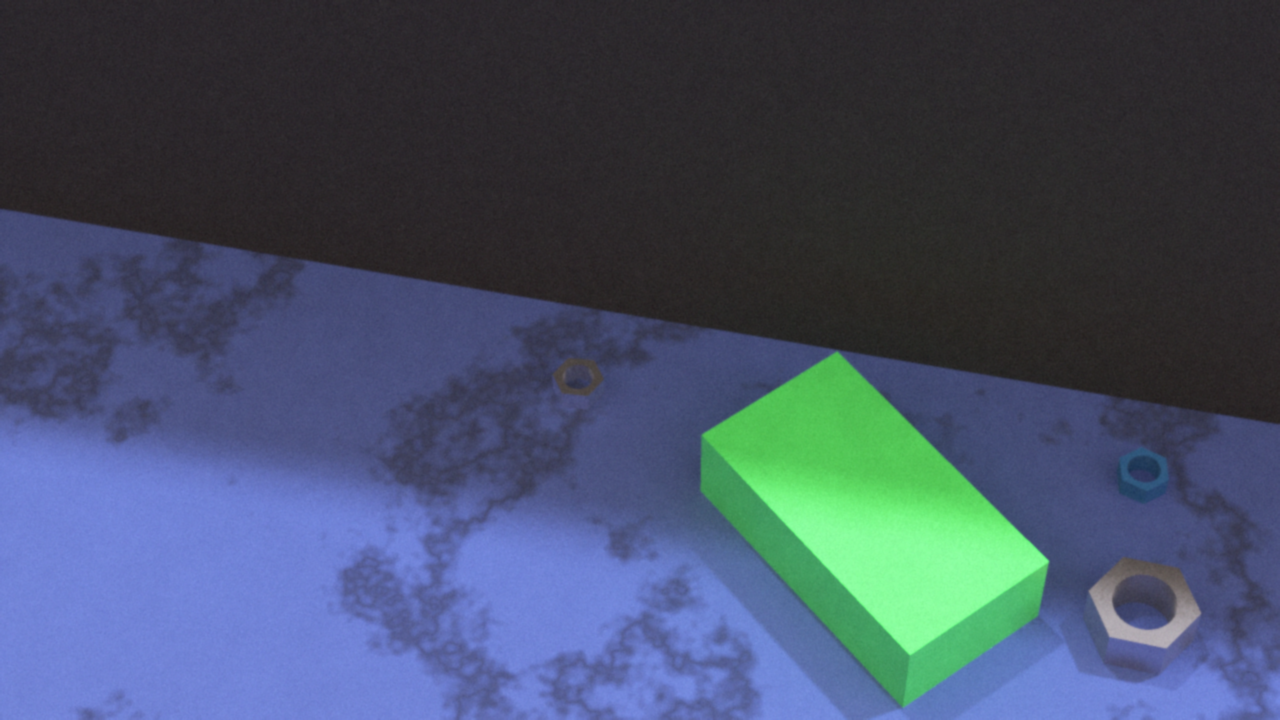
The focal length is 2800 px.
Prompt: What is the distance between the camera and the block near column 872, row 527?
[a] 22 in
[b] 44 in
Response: a

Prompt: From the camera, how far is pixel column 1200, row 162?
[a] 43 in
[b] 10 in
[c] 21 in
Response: c

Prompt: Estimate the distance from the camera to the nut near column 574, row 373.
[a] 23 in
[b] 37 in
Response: a

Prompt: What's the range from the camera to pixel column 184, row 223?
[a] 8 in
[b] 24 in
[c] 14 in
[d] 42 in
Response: b

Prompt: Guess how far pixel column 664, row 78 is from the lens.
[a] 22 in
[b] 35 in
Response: a

